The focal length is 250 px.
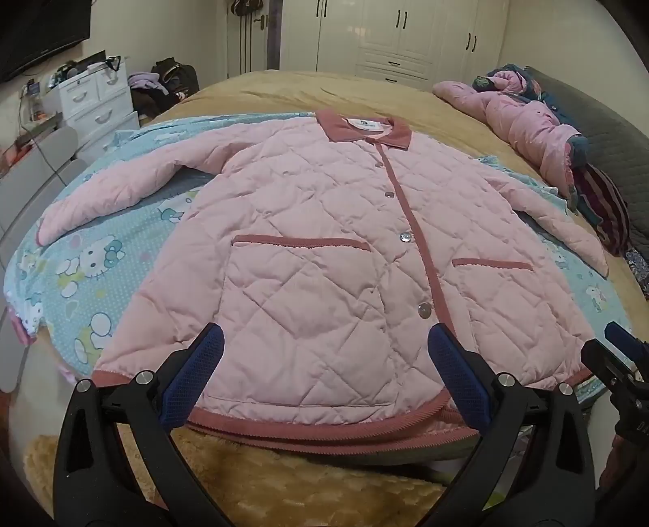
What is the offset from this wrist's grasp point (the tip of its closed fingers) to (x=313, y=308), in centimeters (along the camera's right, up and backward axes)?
(-0.9, -0.9, -8.6)

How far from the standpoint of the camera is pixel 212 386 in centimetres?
16.2

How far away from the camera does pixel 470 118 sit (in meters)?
1.11

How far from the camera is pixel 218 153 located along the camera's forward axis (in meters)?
0.37

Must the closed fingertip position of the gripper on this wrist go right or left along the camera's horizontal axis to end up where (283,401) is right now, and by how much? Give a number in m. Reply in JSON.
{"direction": "left", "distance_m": 0.030}

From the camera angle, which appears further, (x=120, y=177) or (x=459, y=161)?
(x=459, y=161)

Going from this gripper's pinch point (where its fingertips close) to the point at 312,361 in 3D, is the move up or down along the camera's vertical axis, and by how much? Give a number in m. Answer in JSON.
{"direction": "down", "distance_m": 0.048}

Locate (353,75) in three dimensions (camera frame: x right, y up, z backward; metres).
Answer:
(0.314, 1.940, -2.128)

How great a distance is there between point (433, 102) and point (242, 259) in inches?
59.27

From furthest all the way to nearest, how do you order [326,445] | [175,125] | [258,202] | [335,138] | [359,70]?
[359,70], [175,125], [335,138], [258,202], [326,445]

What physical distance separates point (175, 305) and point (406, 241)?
0.25 metres

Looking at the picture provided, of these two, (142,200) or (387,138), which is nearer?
(142,200)

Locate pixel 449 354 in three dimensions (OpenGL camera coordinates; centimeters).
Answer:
(5.2, -4.0, -8.9)

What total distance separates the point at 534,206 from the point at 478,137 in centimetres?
58.5

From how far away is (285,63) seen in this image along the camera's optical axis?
2049mm

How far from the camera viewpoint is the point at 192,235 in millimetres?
252

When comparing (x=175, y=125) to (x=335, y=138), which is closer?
(x=335, y=138)

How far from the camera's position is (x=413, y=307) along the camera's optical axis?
0.23m

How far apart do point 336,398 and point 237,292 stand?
0.418 feet

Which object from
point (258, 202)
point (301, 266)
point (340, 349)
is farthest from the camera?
point (258, 202)

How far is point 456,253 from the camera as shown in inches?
11.15

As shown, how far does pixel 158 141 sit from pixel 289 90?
2.169ft

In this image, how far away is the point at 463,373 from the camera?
0.246 feet

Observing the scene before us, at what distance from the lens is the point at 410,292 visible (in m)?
0.24

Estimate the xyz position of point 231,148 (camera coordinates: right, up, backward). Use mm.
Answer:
(-162, 192, -386)

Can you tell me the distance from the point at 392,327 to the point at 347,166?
297mm

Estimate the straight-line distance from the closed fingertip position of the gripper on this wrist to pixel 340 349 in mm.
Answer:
78
